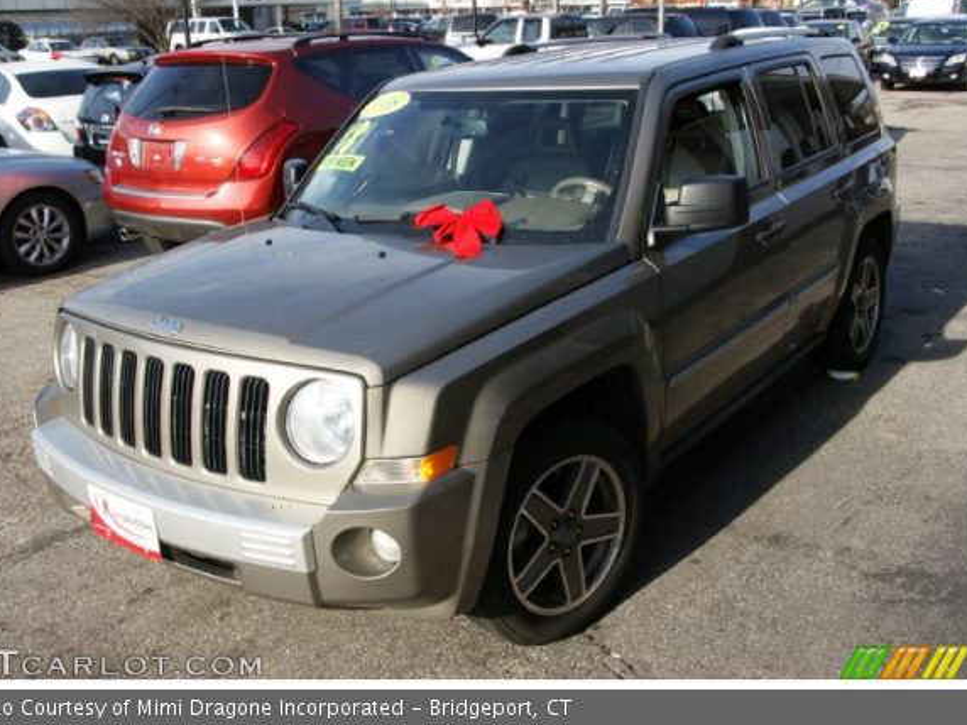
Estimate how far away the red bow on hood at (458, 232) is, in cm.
357.2
